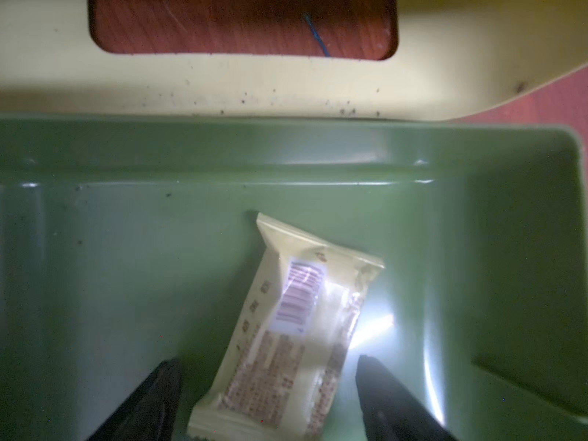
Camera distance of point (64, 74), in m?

0.087 m.

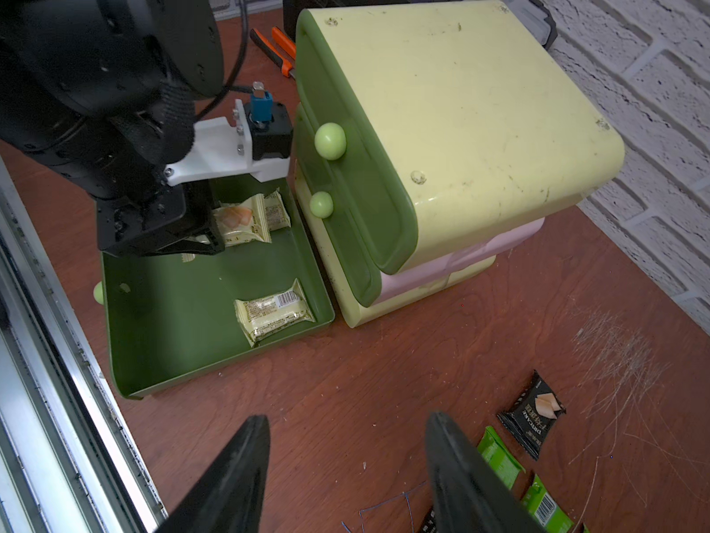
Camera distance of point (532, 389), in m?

0.368 m.

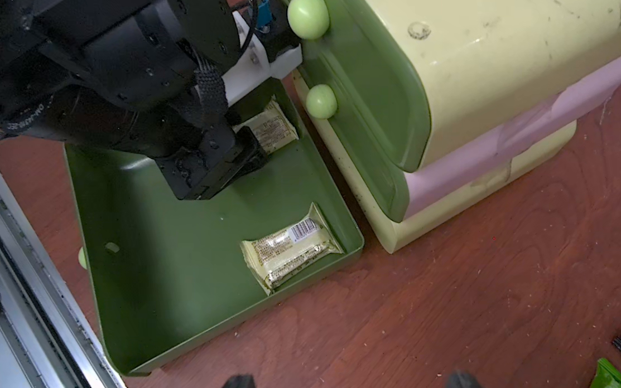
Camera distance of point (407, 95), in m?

0.151 m.

